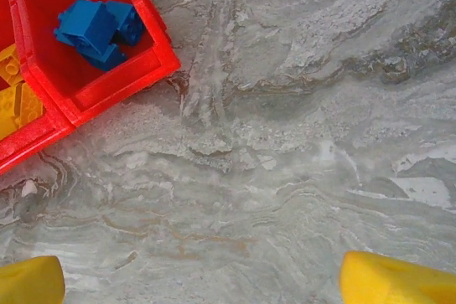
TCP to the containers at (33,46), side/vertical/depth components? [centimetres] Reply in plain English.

My fingers reach the containers at (33,46) once I move 15.2cm left, 2.8cm up and 24.4cm forward.

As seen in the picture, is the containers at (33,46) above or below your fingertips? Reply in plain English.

The containers at (33,46) appears above the fingertips in the picture.

